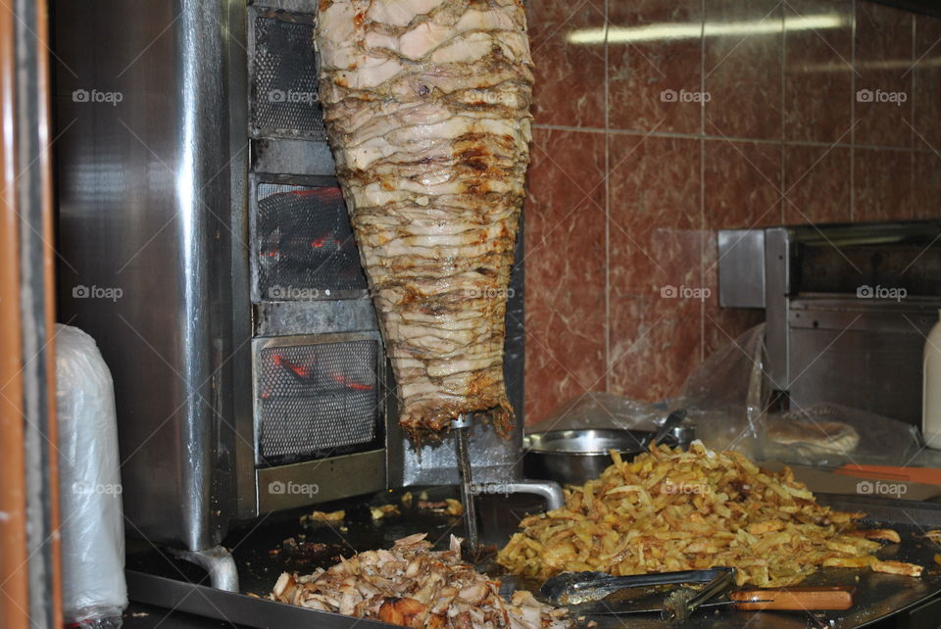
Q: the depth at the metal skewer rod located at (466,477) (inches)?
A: 64 in.
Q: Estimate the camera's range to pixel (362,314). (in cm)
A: 169 cm.
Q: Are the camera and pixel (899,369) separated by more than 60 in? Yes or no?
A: Yes.
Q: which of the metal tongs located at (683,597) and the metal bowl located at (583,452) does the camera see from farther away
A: The metal bowl.
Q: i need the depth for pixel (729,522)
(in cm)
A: 171 cm.
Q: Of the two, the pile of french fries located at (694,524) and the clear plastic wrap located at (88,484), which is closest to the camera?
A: The clear plastic wrap.
